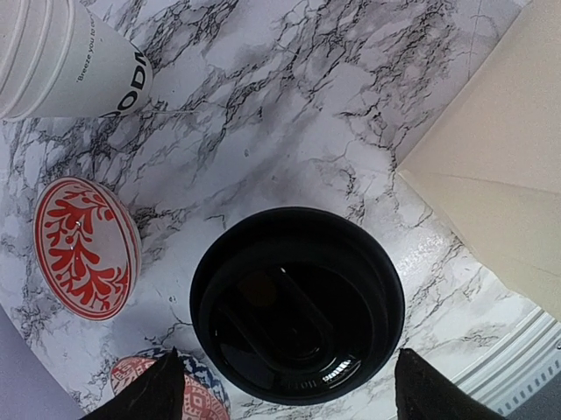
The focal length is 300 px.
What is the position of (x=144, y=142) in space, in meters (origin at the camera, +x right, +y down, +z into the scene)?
(-0.119, -0.062, 0.224)

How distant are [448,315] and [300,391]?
0.169 metres

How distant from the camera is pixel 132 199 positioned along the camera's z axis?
0.767 feet

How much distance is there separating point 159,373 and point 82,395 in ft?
1.314

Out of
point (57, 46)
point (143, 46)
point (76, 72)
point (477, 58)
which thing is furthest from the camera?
point (143, 46)

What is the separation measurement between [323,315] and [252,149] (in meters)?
0.147

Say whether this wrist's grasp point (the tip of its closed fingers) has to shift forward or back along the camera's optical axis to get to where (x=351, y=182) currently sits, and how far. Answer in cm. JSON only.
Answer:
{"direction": "forward", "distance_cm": 11.5}

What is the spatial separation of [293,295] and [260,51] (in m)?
0.184

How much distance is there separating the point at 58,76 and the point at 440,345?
13.23 inches

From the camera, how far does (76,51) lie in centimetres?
11.7

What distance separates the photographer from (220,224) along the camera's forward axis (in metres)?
0.226

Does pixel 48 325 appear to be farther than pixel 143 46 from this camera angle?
Yes

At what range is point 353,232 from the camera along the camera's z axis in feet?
0.339

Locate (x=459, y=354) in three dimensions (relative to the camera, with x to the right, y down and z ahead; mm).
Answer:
(158, 127, 218)

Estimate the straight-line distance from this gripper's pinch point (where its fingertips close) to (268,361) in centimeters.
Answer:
1.3

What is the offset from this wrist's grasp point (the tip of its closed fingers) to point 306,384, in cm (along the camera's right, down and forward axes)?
(0.7, 1.5, 1.3)

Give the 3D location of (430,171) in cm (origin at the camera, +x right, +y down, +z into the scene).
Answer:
(10.6, -3.3, 19.9)

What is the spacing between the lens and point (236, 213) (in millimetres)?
223

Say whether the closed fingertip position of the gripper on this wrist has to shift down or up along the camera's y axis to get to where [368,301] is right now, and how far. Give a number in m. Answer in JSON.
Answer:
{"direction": "up", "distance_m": 0.024}

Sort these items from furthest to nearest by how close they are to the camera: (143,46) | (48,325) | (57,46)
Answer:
(48,325), (143,46), (57,46)

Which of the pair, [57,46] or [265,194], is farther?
[265,194]

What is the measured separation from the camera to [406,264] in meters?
0.212

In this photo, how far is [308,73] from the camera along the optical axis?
0.199 m

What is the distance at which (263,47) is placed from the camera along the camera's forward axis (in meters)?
0.199

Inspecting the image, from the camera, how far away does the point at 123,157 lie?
0.751ft

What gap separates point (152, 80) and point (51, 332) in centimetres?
34.2
